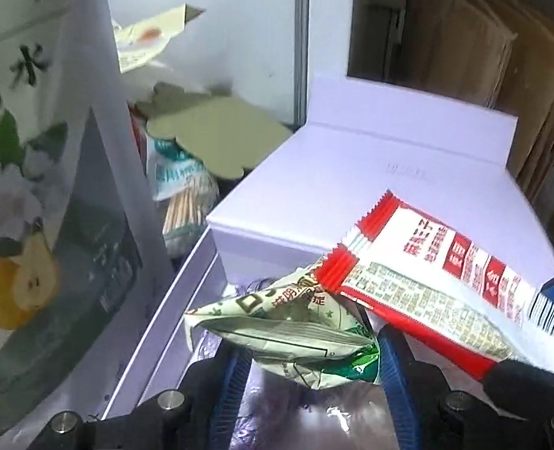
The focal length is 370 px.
Question: Now determine: the crumpled green snack packet at (288, 333) or pixel (357, 147), which is farther from the camera?
Options: pixel (357, 147) | the crumpled green snack packet at (288, 333)
Answer: pixel (357, 147)

Question: Can you tell how far pixel (55, 28) is from the camera?
Options: 95 mm | 162 mm
Answer: 95 mm

Question: What is the depth value of pixel (320, 430)?
Options: 27 mm | 51 mm | 94 mm | 175 mm
Answer: 175 mm

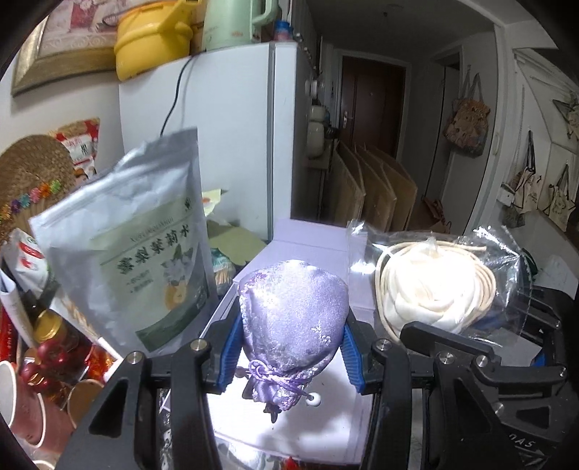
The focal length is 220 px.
Question: Now determine: the open box at (311, 250) or the foil pouch at (134, 253), which is farther from the camera?
Options: the foil pouch | the open box
Answer: the open box

Question: Can you tell how far pixel (231, 215) is from the camera?
Options: 295 mm | 549 mm
Answer: 549 mm

Question: What is the depth value of the fridge at (224, 145)?
Options: 216 mm | 50 mm | 446 mm | 104 mm
Answer: 446 mm

